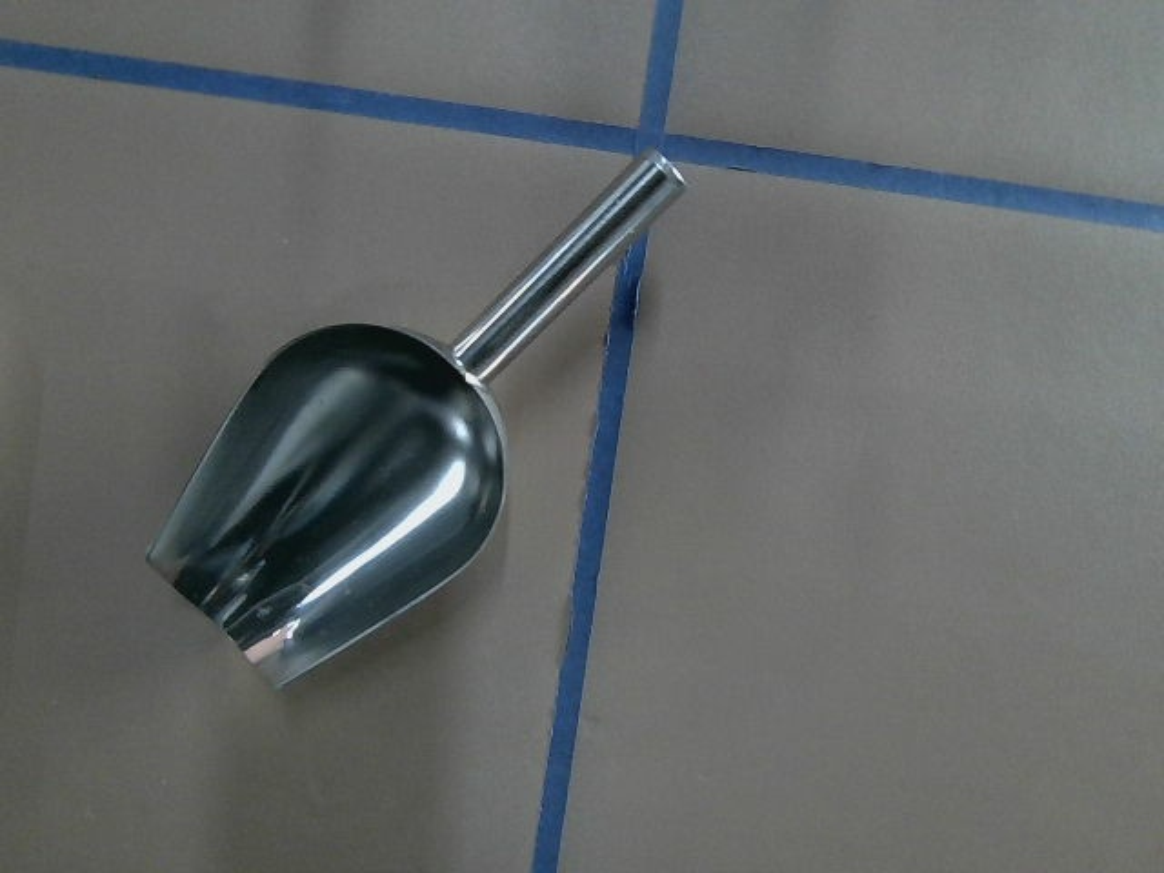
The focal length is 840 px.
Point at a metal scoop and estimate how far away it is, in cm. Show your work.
Position in the image: (346, 490)
Endpoints: (215, 621), (661, 157)
Size in the image = sqrt((661 - 215)^2 + (621 - 157)^2) = 644 px
Real size: about 23.5 cm
Depth = focal length * real size / size in the image = 840 * 23.5 / 644 = 30.7 cm
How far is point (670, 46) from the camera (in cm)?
32.3
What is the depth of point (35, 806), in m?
0.334
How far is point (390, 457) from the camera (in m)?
0.297
